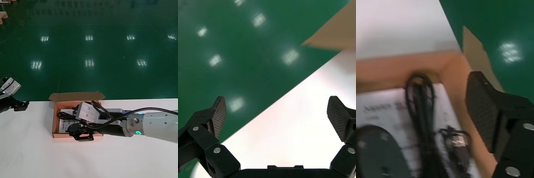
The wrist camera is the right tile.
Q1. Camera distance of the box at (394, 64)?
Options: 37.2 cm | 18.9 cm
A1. 37.2 cm

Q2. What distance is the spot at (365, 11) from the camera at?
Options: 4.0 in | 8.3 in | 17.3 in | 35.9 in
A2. 17.3 in

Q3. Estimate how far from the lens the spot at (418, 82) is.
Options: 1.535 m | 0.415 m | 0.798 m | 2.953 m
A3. 0.415 m

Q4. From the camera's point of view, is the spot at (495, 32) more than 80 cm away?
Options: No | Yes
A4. Yes

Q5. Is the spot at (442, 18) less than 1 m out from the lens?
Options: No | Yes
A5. Yes

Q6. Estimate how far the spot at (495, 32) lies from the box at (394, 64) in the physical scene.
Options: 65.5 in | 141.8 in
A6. 65.5 in

